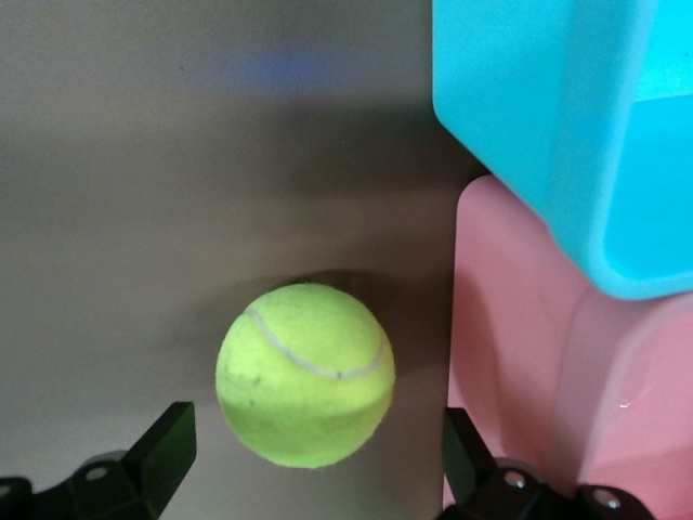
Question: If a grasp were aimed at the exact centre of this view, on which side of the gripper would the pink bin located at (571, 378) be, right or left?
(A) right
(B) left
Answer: A

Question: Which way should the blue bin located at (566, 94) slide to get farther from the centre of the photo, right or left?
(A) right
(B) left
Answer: A

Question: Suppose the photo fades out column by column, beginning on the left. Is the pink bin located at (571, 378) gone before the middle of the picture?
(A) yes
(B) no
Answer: B

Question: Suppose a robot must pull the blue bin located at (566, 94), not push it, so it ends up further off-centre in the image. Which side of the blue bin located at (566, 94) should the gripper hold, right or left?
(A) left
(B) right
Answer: B

